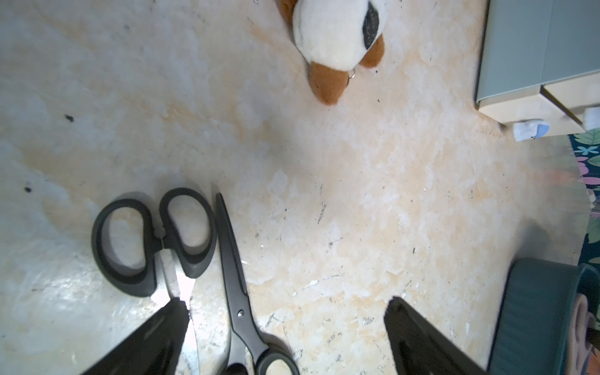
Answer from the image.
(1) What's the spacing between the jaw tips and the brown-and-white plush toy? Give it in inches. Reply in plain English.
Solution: Around 5.6 inches, I'd say.
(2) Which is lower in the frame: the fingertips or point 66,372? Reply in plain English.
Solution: In the frame, point 66,372 appears lower than the fingertips.
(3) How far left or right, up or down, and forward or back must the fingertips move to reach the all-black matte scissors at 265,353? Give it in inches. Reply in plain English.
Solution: Shift 0.7 inches to the left, 2.9 inches down and 0.7 inches forward.
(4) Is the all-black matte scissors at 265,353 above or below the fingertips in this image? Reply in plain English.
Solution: In the image, the all-black matte scissors at 265,353 is below the fingertips.
